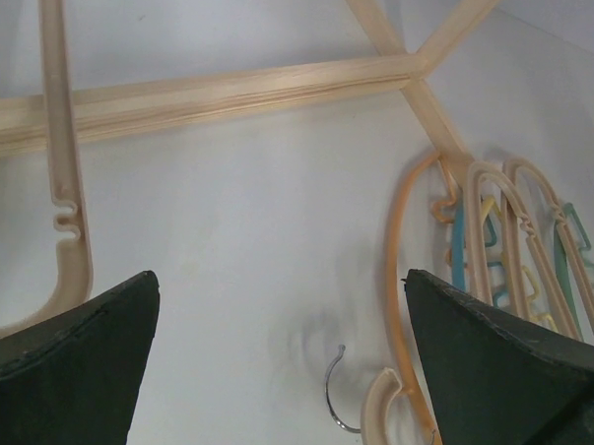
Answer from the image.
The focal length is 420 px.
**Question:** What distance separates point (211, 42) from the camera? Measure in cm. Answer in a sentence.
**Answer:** The estimated depth of point (211, 42) from the camera is 38.5 cm.

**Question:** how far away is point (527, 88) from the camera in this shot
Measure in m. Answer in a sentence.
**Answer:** The camera is separated from point (527, 88) by 0.586 m.

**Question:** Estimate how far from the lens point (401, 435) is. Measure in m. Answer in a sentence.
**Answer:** From where the picture was taken, point (401, 435) is about 0.304 m away.

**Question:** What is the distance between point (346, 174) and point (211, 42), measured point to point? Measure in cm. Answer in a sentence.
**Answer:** The distance of point (346, 174) from point (211, 42) is about 17.2 cm.

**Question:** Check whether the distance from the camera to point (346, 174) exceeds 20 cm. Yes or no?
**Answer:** Yes.

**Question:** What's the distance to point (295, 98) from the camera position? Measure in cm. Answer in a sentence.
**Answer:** The distance between the lens and point (295, 98) is 38.8 cm.

